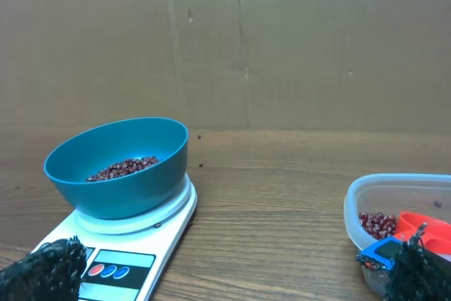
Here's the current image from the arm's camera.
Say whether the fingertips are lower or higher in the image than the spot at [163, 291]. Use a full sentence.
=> The fingertips are higher in the image.
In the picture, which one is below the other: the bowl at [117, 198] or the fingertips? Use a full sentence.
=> The fingertips appear below the bowl at [117, 198] in the picture.
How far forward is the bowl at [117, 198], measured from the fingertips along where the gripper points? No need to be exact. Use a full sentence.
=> Along the tool axis, the bowl at [117, 198] sits beyond the tool tip by 0.20 m.
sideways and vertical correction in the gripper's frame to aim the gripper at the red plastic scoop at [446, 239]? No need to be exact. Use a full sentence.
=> The in-plane displacement from the gripper axis to the red plastic scoop at [446, 239] amounts to 0.18 m right and 0.13 m down.
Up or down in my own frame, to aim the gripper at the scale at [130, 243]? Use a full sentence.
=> To aim directly at the scale at [130, 243], the end effector must shift, in its own frame, down.
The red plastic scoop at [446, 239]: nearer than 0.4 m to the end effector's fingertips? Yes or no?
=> Yes
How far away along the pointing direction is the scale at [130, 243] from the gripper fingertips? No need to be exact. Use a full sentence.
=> Depth-wise, along the approach, the scale at [130, 243] lies in front of the fingers by 0.19 m.
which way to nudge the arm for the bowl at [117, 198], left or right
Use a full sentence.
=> With respect to the fingers, the bowl at [117, 198] is located on the left.
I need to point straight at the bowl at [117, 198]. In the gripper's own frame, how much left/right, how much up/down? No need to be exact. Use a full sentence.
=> The sideways and vertical offset from the gripper's axis to the bowl at [117, 198] is 0.13 m left and 0.12 m down.
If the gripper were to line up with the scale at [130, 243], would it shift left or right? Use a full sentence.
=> To grasp the scale at [130, 243], the jaws have to slide left.
